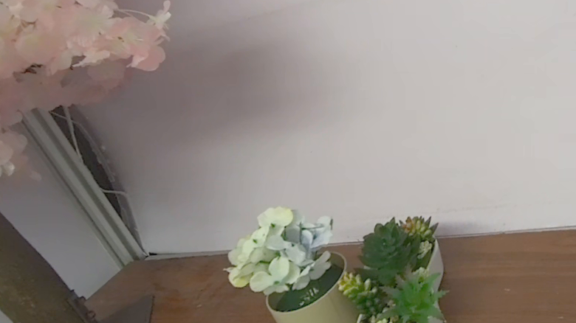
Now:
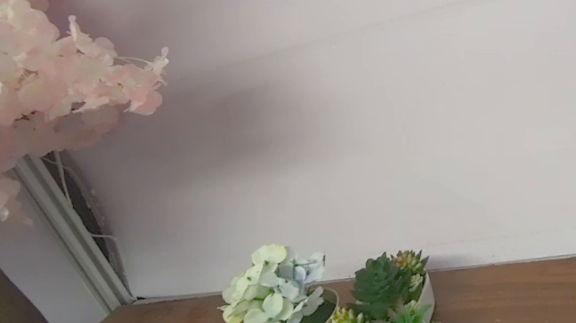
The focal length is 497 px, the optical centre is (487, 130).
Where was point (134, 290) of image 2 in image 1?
[146, 245]
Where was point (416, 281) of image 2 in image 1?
[424, 248]
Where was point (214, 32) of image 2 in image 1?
out of view
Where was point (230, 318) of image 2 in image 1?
[236, 280]
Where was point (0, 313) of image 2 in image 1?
[11, 267]
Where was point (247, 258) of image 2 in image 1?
[253, 220]
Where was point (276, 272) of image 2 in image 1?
[282, 235]
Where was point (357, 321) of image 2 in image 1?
[365, 286]
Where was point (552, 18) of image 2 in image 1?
out of view
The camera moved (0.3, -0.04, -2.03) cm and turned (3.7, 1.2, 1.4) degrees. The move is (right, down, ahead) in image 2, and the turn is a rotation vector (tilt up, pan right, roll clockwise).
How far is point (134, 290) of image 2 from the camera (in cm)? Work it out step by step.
Same point in image 1: (146, 245)
Lens distortion: small, but non-square pixels can throw off triangulation
Depth ≈ 82.0 cm
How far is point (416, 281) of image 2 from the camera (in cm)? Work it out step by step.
Same point in image 1: (424, 248)
Lens distortion: small, but non-square pixels can throw off triangulation
Depth ≈ 52.9 cm
